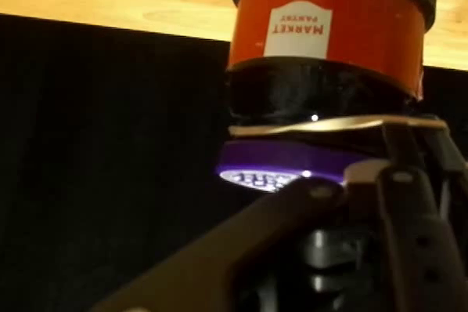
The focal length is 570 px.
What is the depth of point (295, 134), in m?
0.18
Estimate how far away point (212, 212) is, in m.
0.70
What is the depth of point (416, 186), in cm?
11.9
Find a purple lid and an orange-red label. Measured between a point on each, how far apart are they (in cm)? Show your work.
Purple lid: pixel (261, 164), depth ~ 17.9 cm
Orange-red label: pixel (327, 12), depth ~ 18.5 cm
Offset in the image plane ~ 5.2 cm
Depth offset = 18.5 - 17.9 = 0.6 cm
Straight-line distance = sqrt(offset in the image plane**2 + depth offset**2) = sqrt(5.2**2 + 0.6**2) = 5.2 cm
